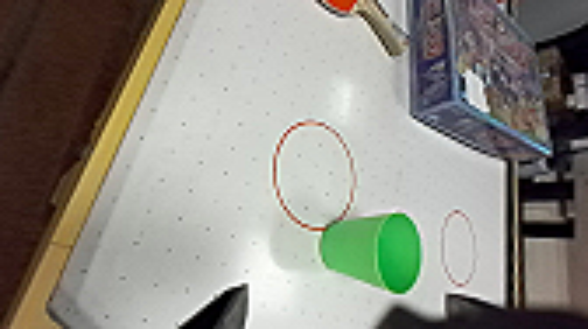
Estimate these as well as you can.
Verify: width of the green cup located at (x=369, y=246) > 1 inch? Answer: yes
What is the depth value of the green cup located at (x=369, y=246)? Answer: 28.9 centimetres.
